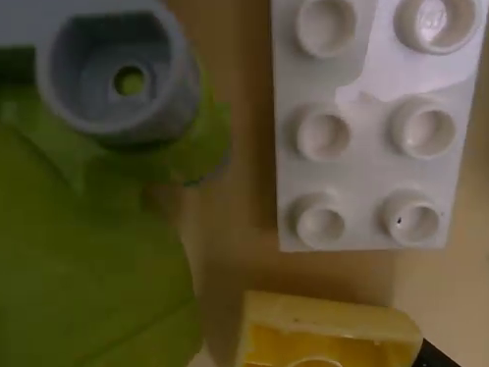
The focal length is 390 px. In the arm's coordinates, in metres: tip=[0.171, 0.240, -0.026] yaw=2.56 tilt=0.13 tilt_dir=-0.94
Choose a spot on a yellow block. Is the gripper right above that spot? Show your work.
Yellow block: pixel (323, 365)
Where the gripper would land: (256, 339)
Gap right in the image: about 0.015 m
Gap up in the image: about 0.008 m, ignoring height (the point only appears below the landing spot because of the viewpoint)
Image right, in the arm's axes = (cos(yaw), sin(yaw)) = (cos(2.56), sin(2.56)) = (-0.836, 0.549)
Image up, in the arm's axes = (-sin(yaw), cos(yaw)) = (-0.549, -0.836)
Move = gap right * image right + gap up * image up = 0.015 * (-0.836, 0.549) + 0.008 * (-0.549, -0.836) = (-0.017, 0.002) m
New position = tip + move = (0.171, 0.240) + (-0.017, 0.002) = (0.154, 0.242) m
Length of the move = sqrt((-0.017)^2 + 0.002^2) = 0.017 m
Lined up (within 0.02 m)? 0.017 < 0.02, so yes
